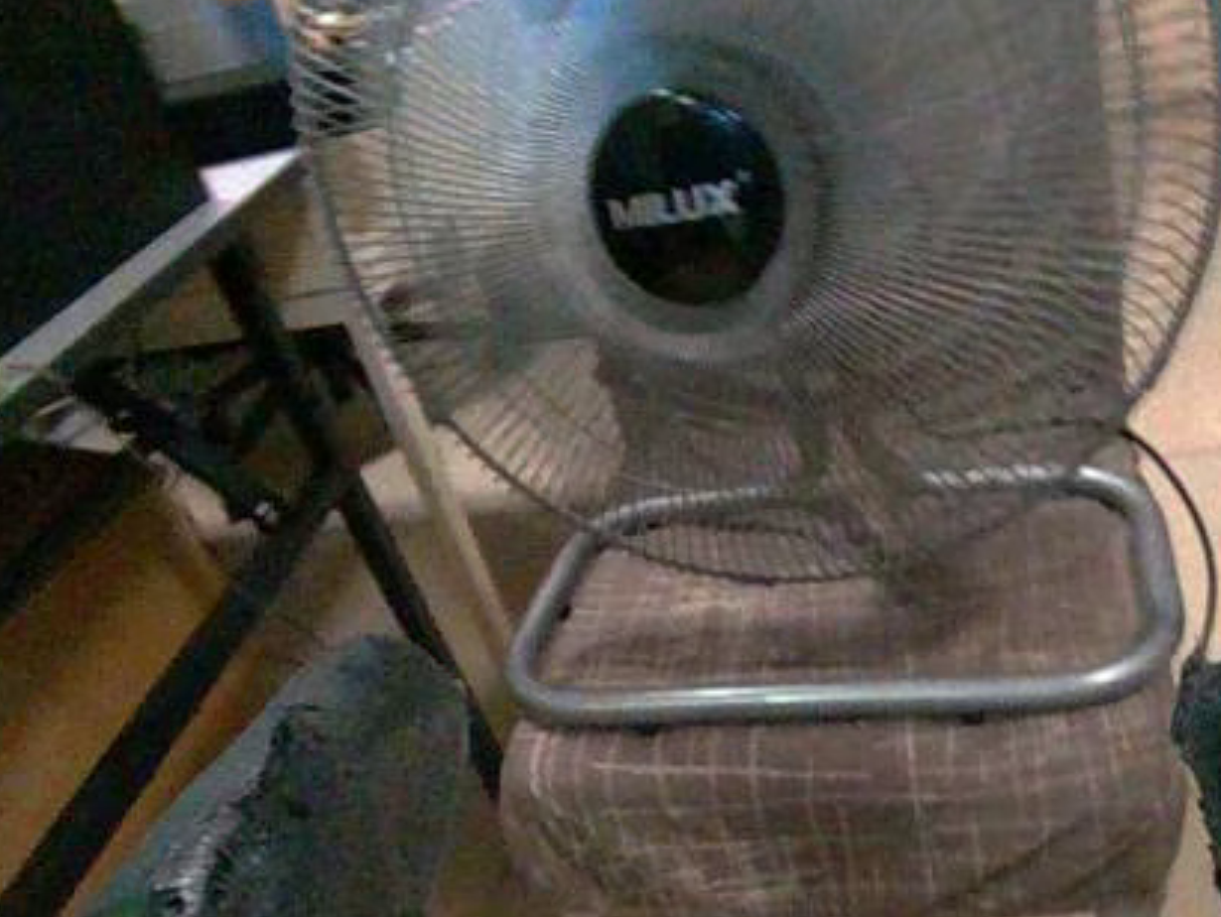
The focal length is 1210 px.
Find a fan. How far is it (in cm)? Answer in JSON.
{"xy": [778, 218], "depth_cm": 49.0}
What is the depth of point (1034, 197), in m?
0.486
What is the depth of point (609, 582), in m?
0.754
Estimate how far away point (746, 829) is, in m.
0.626
